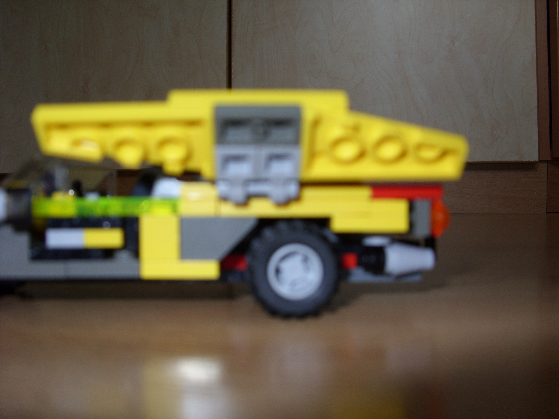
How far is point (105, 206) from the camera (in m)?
0.132
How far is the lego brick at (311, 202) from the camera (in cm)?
13.3
